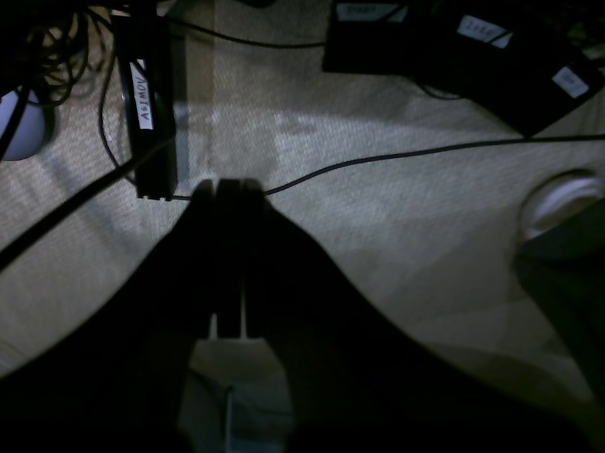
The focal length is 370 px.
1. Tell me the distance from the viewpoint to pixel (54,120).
0.60 meters
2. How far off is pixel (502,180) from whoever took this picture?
0.69 meters
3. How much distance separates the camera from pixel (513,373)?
1.09 meters
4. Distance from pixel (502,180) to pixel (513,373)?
0.67 meters
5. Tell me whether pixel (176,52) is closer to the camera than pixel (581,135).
Yes
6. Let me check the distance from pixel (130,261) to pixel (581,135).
0.87 meters
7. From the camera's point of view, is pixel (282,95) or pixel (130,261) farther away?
Pixel (130,261)
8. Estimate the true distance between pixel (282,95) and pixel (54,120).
0.40 meters
